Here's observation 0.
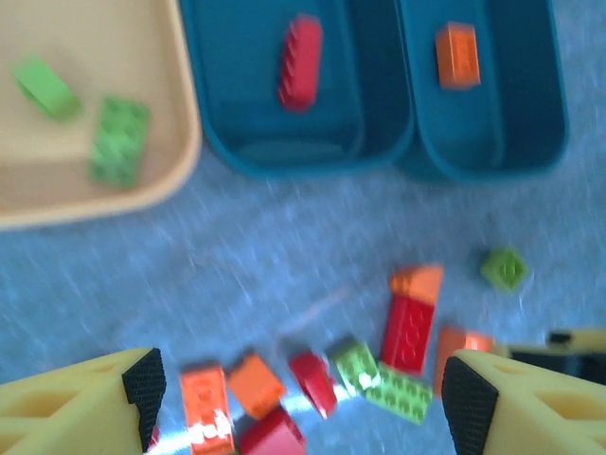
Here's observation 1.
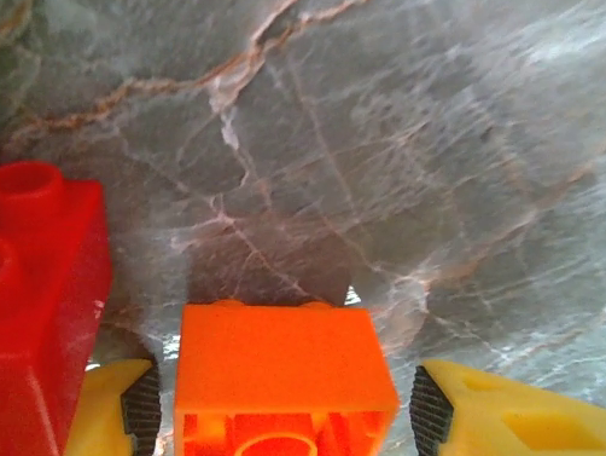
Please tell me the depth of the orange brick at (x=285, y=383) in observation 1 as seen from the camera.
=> 7.1 centimeters, roughly.
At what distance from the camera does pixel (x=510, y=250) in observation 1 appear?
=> Approximately 8.7 centimeters.
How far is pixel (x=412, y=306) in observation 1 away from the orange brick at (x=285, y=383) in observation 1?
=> Around 3.2 centimeters.
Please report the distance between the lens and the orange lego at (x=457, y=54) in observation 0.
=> Approximately 35.1 centimeters.
